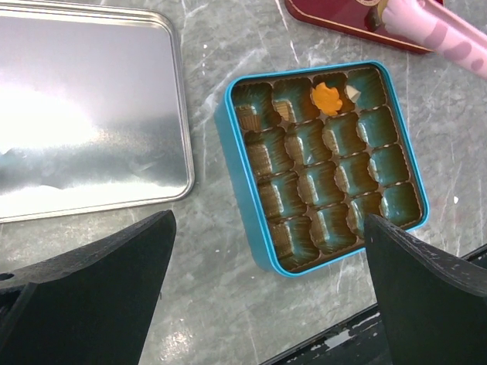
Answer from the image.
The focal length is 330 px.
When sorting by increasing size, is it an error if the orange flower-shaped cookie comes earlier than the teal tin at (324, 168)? No.
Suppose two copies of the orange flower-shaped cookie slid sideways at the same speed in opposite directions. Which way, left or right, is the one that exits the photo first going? Right.
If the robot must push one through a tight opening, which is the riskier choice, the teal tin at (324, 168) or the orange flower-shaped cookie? The teal tin.
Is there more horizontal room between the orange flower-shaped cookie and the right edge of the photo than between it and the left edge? No.
